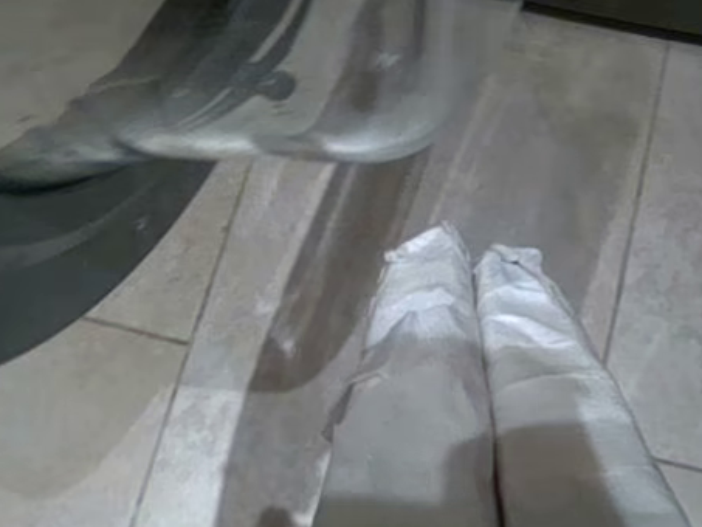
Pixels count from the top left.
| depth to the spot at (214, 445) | 33.1in |
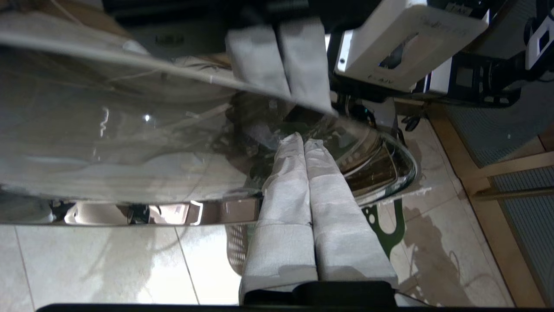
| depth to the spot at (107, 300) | 27.7in |
